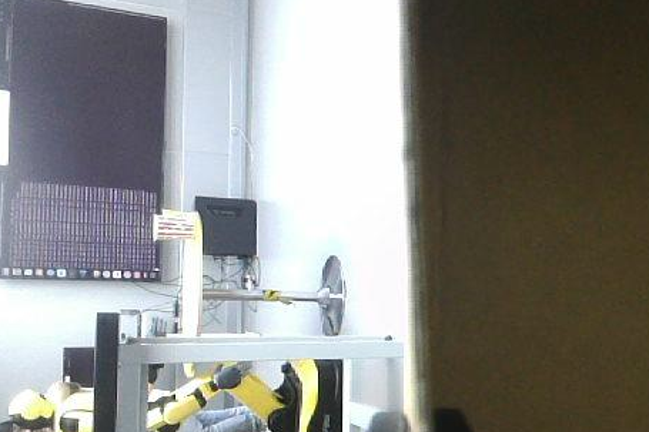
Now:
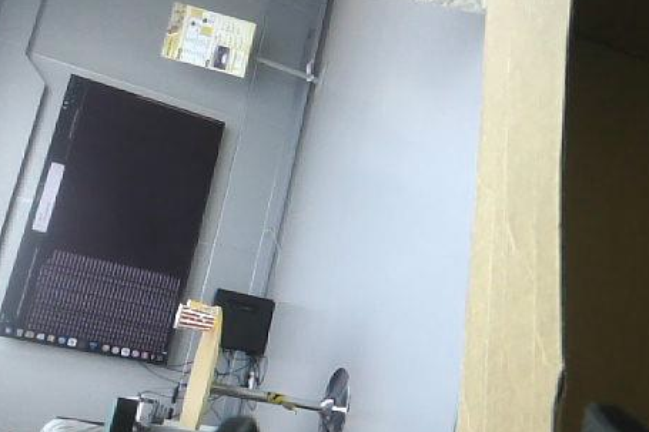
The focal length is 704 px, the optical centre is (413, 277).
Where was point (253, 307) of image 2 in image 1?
[235, 210]
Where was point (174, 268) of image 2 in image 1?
[147, 182]
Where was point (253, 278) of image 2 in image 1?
[229, 181]
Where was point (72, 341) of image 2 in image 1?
[61, 272]
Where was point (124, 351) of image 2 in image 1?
[116, 274]
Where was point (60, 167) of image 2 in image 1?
[5, 94]
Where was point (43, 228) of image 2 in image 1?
[3, 162]
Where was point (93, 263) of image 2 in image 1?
[63, 189]
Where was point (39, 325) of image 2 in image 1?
[24, 261]
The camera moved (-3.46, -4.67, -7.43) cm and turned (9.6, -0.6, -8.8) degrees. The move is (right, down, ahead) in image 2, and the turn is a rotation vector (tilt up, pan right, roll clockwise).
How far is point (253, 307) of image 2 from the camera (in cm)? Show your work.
In image 1: (235, 210)
Lens distortion: small
Without the rotation = (235, 210) rotated by (-9.6, 0.6, 8.8) degrees = (247, 302)
Shift in x = 247 - 253 = -6 px, too small to triangulate
Depth by eye: about 640.0 cm
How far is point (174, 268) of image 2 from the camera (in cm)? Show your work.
In image 1: (147, 182)
Lens distortion: small
Without the rotation = (147, 182) rotated by (-9.6, 0.6, 8.8) degrees = (167, 262)
Shift in x = 167 - 174 = -7 px, too small to triangulate
Depth by eye: about 630.2 cm
